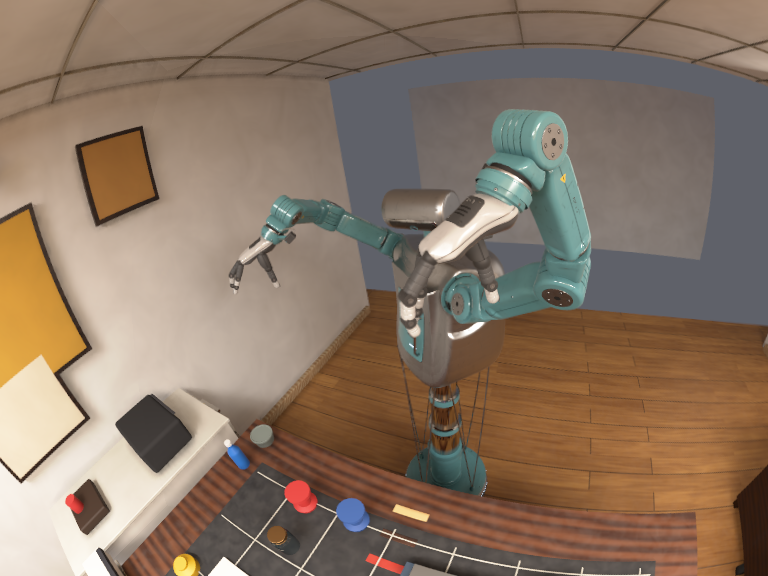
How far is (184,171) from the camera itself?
62.02 inches

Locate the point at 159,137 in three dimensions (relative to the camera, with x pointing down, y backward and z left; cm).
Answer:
(-85.5, -137.4, 127.5)

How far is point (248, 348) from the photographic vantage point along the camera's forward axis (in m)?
2.19

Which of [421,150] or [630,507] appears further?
[421,150]

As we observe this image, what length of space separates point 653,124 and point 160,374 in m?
6.16

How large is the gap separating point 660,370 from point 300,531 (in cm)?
298.7

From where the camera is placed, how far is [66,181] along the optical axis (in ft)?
3.08

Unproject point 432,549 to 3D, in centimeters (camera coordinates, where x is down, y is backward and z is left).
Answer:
(79.4, -74.2, -14.7)

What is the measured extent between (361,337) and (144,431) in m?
2.39

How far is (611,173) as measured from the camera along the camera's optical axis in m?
3.74

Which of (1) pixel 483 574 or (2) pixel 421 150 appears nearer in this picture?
(1) pixel 483 574

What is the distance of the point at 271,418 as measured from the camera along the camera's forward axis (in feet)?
7.71

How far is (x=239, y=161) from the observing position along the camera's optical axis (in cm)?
194.1

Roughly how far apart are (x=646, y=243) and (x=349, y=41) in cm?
504.1

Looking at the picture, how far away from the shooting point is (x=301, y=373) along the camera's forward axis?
2.75 m

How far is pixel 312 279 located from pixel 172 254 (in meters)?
1.37

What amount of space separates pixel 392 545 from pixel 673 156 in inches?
219.67

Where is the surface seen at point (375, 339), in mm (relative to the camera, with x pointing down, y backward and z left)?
(525, -3246, 87)

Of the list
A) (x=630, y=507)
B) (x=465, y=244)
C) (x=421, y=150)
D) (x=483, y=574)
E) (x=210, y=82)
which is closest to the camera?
(x=465, y=244)

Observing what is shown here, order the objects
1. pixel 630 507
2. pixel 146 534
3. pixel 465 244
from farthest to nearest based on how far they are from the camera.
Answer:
pixel 630 507, pixel 146 534, pixel 465 244

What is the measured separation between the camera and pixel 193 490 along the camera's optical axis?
3.198 feet

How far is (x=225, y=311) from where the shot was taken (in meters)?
1.98
